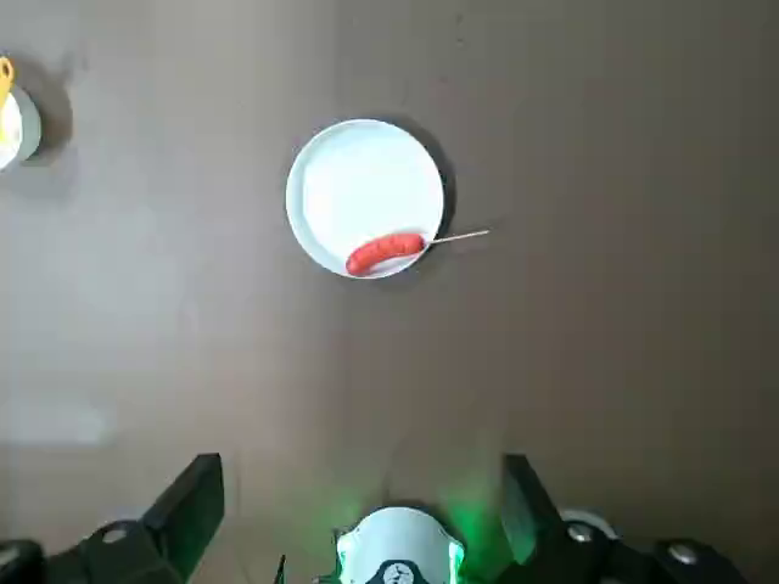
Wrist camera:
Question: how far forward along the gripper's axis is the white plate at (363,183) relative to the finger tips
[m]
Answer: 0.422 metres ahead.

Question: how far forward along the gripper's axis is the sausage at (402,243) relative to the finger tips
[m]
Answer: 0.406 metres ahead.

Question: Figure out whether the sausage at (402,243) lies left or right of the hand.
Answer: The sausage at (402,243)? right.

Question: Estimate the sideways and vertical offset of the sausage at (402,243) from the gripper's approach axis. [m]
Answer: Shift 0.020 metres to the right and 0.067 metres up.

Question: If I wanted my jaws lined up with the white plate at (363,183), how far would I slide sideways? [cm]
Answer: 2.6 centimetres to the left or so.

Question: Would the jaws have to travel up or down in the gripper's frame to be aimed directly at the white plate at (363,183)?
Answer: It's up in the gripper's frame.

